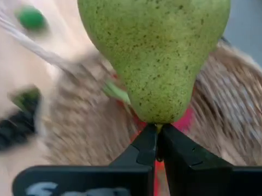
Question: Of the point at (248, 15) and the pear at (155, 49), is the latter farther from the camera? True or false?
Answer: False

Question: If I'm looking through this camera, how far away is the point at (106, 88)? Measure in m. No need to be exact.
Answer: Estimated at 0.30 m.

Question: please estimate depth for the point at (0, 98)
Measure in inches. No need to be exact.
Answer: Maybe 16 in.

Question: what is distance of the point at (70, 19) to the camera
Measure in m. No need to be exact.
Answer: It's about 0.50 m away.

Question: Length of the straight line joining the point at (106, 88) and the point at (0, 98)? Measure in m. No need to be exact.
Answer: They're about 0.26 m apart.

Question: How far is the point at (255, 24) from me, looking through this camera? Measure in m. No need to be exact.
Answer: Maybe 1.73 m.

